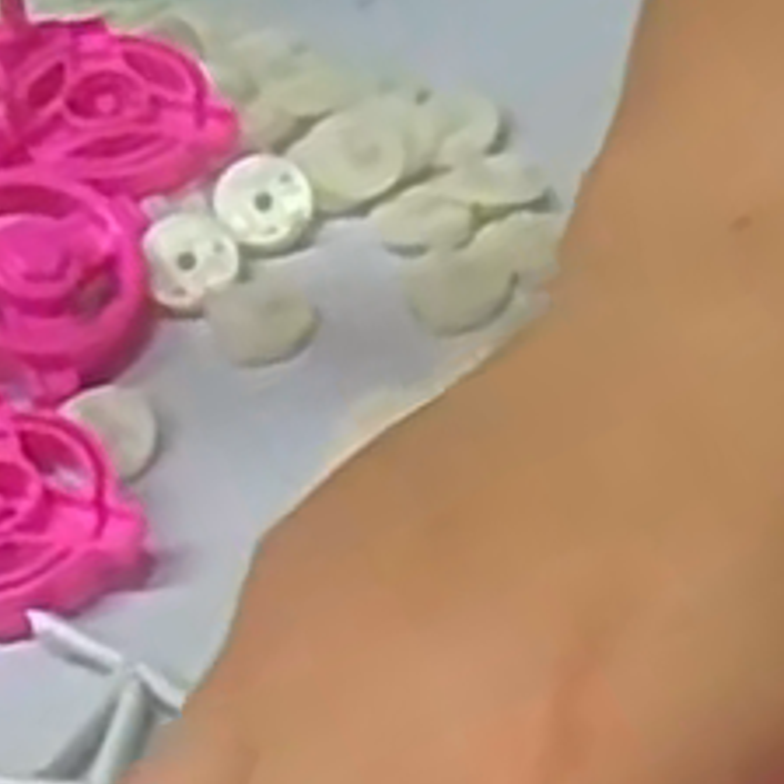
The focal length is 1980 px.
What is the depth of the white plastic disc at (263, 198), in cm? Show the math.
Endpoints: (210, 202), (315, 202)
Physical span ≈ 2.4 cm
Apparent span = 315 − 210 = 105 px
Distance = focal length × physical span ÷ apparent span = 1980 × 2.4 ÷ 105 = 45.3 cm
